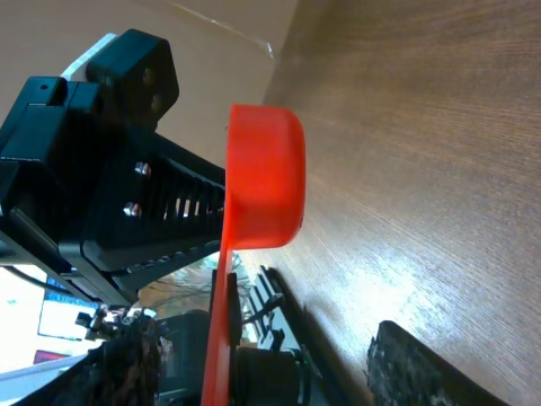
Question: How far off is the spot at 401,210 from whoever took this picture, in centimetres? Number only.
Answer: 32.3

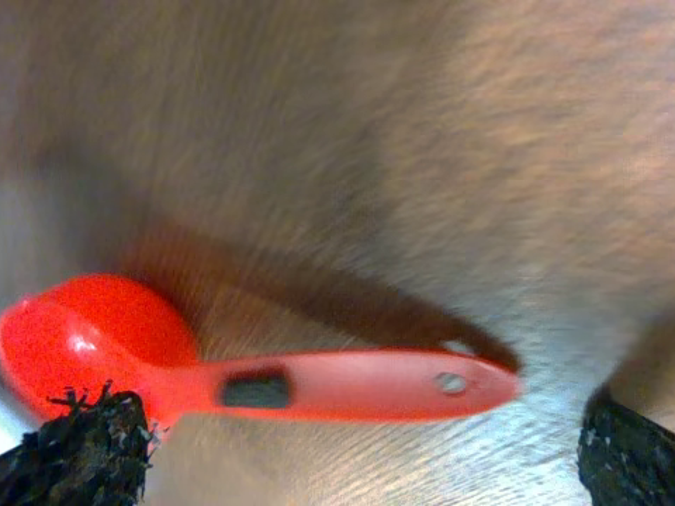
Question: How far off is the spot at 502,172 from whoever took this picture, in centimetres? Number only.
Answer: 7.6

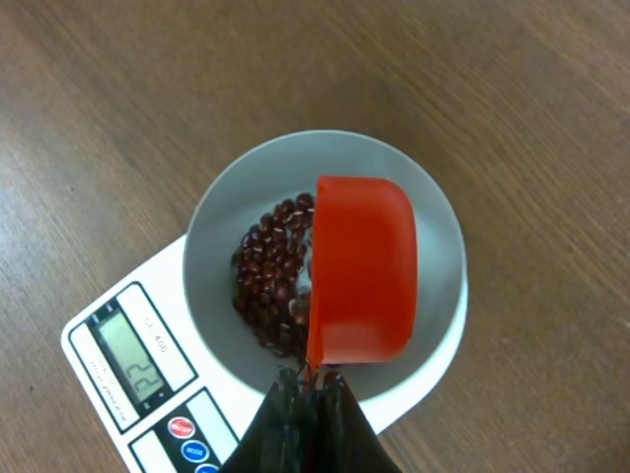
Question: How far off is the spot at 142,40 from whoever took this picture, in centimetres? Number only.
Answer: 31.5

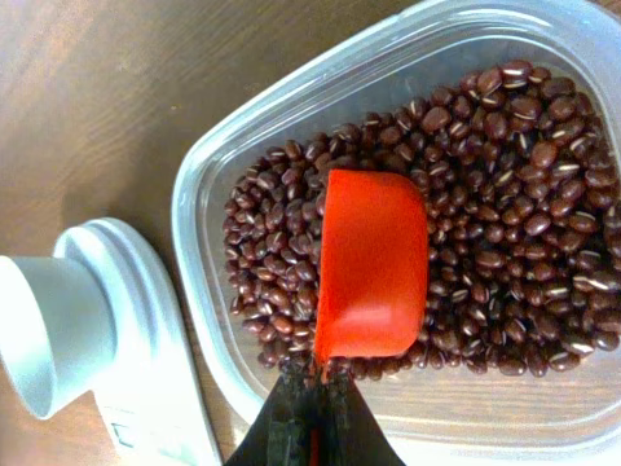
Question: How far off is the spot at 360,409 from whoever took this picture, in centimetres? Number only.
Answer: 7.0

